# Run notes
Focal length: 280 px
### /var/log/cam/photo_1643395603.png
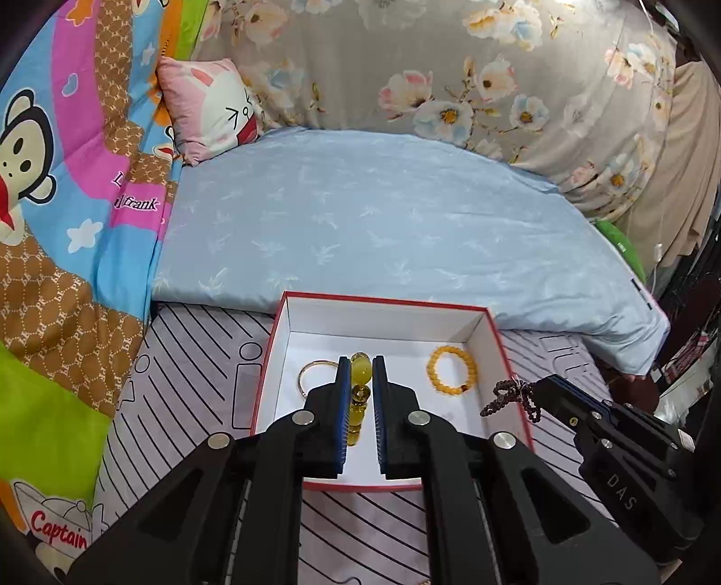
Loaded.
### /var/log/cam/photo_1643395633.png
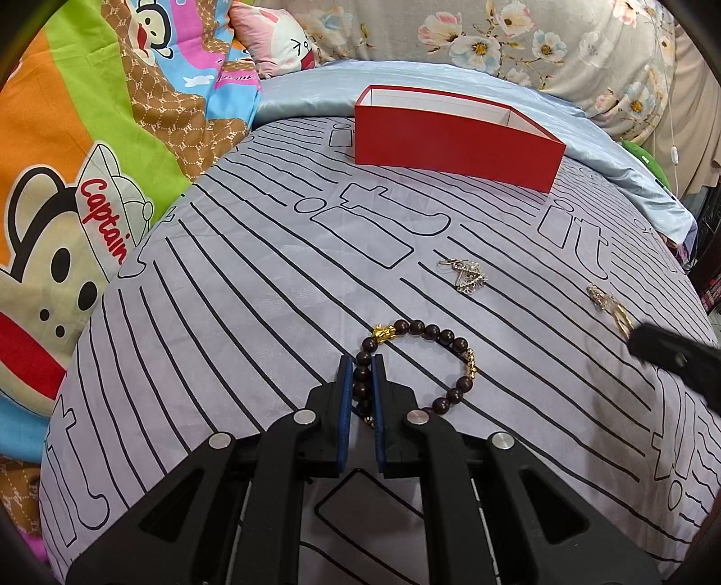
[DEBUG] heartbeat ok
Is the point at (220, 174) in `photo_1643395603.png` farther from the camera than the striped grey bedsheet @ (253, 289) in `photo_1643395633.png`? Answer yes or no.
Yes.
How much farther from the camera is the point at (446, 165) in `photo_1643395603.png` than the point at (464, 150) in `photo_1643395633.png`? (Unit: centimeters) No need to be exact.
56 centimetres.
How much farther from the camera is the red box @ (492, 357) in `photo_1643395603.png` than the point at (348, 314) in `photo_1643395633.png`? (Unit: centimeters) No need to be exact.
12 centimetres.
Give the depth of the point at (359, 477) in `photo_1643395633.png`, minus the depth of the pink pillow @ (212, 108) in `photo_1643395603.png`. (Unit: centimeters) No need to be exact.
-46 centimetres.
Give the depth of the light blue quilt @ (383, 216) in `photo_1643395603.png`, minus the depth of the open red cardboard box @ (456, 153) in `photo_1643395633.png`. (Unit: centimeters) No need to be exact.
24 centimetres.
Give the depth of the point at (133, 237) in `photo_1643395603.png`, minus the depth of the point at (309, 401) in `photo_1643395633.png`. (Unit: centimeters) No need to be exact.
21 centimetres.
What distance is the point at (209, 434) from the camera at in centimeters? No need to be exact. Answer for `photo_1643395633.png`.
10 centimetres.
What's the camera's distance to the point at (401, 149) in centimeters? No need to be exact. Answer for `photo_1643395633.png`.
25 centimetres.
